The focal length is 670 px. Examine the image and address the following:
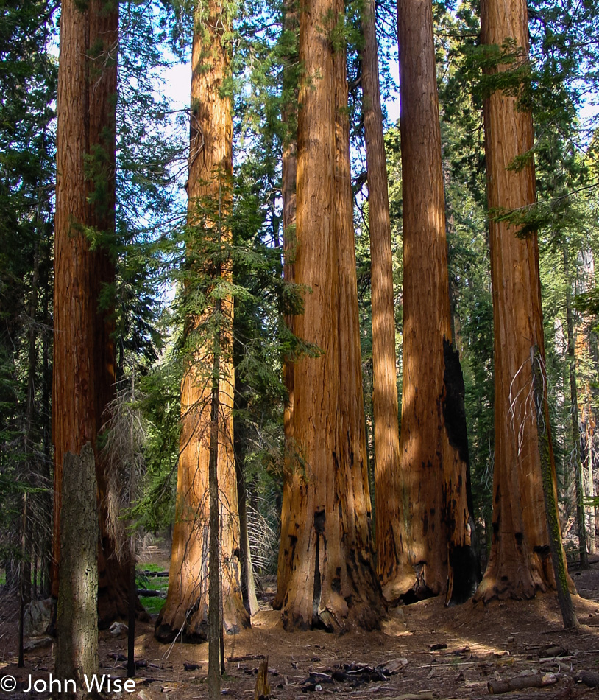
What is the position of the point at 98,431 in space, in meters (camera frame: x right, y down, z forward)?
(-3.62, 1.46, 12.05)

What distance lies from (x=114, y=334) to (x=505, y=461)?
23.6 ft

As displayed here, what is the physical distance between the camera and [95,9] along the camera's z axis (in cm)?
1378

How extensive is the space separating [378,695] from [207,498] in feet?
10.6

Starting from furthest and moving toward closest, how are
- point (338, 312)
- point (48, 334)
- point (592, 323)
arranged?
point (592, 323) → point (48, 334) → point (338, 312)

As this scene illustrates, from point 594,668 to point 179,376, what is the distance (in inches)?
193

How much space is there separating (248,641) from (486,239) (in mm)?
18628

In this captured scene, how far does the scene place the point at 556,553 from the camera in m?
8.78

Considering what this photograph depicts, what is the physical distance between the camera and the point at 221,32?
10.8 meters

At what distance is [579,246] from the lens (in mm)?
8883

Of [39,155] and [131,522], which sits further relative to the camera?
[39,155]

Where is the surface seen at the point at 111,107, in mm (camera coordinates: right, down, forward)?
(-3833, -4928, 13680)

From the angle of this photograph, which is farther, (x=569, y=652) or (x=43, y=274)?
(x=43, y=274)

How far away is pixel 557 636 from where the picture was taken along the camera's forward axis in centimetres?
859

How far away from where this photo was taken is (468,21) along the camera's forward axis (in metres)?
16.6

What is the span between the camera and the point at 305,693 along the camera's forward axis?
711 cm

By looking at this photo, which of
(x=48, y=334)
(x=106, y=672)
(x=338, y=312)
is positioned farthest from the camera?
(x=48, y=334)

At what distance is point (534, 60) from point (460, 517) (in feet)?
27.5

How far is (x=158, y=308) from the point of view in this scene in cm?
1452

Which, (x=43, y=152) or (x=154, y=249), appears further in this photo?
(x=43, y=152)

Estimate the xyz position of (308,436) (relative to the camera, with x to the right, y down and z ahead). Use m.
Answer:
(0.14, 1.32, 10.23)

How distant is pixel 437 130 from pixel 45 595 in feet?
43.4

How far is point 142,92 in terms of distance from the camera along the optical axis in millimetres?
15617
